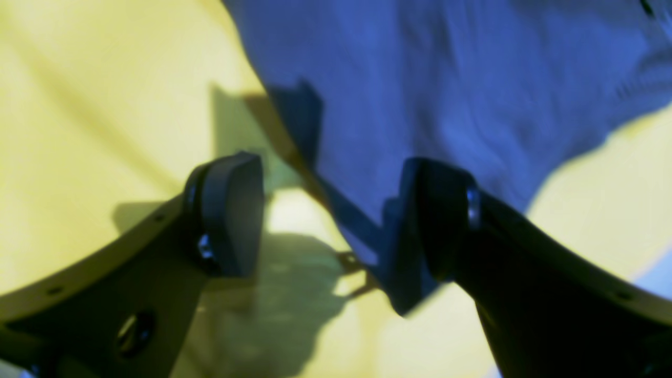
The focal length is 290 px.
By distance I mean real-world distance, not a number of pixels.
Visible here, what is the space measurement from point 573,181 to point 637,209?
0.275 feet

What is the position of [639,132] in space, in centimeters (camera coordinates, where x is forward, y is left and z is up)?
(16.5, -17.6, 3.3)

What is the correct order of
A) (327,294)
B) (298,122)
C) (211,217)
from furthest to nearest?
(327,294) → (298,122) → (211,217)

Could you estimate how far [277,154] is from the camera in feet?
0.379

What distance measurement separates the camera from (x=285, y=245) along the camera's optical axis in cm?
14.4

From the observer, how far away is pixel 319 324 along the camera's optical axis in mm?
179

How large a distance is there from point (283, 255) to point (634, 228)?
0.884ft

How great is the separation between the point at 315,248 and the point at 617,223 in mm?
228

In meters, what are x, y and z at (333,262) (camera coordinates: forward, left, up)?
(0.156, 0.002, -0.040)

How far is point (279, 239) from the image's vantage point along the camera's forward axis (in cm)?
14.1

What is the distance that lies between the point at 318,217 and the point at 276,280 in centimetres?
4.7

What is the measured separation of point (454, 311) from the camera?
211 millimetres

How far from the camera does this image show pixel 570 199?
7.15 inches

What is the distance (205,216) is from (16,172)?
9.4 centimetres

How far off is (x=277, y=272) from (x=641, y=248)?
1.006 ft

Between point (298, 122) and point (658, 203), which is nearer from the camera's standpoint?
point (298, 122)

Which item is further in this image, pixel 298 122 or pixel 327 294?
pixel 327 294

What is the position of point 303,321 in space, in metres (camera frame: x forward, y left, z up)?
(0.174, 0.020, -0.080)

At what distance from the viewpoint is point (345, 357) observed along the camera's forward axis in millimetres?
205

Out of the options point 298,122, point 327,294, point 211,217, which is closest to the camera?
point 211,217

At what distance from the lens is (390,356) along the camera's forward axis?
218mm

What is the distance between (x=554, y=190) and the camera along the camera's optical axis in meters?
0.173
